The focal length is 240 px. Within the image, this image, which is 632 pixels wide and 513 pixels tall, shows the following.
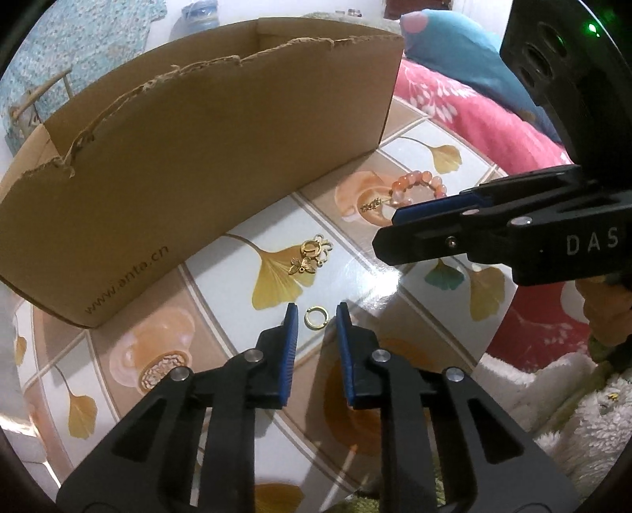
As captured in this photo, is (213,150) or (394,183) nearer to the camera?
(213,150)

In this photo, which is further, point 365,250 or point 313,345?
point 365,250

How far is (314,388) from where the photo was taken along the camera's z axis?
10.8 cm

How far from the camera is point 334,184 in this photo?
183 mm

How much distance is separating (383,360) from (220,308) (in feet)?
0.313

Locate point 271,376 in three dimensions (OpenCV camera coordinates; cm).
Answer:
(-1.5, 4.1, 7.1)

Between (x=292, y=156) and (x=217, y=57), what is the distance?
218 millimetres

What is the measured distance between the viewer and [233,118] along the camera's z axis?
97mm

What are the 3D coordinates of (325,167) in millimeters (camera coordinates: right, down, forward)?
(6, -65, 181)

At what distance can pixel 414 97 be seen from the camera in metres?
0.291

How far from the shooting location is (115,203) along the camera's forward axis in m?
0.080

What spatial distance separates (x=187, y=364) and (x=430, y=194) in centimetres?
21.2

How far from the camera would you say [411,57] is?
384mm

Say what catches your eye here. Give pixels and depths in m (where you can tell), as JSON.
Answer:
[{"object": "cardboard box", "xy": [198, 158], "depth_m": 0.100}, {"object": "tiled table", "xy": [356, 276], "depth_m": 0.142}, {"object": "small gold ring", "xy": [315, 317]}]

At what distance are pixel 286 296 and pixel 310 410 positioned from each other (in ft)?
0.212

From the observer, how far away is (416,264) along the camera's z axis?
0.147 m

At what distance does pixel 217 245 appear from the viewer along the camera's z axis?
0.150 metres

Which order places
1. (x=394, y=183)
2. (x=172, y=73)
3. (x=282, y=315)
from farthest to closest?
(x=394, y=183) > (x=282, y=315) > (x=172, y=73)
